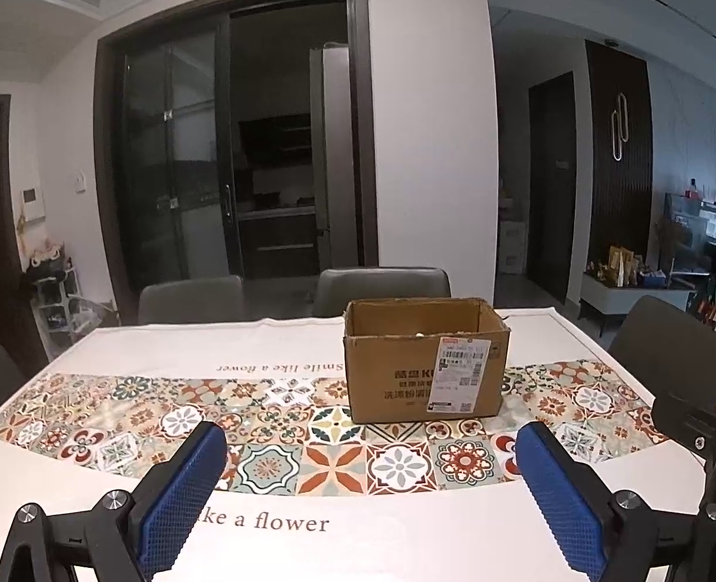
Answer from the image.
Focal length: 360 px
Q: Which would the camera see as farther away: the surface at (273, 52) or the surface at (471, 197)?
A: surface at (273, 52)
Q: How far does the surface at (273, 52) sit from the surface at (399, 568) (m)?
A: 3.82
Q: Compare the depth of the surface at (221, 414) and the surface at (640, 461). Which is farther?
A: surface at (221, 414)
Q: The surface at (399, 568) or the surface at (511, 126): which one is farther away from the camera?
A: surface at (511, 126)
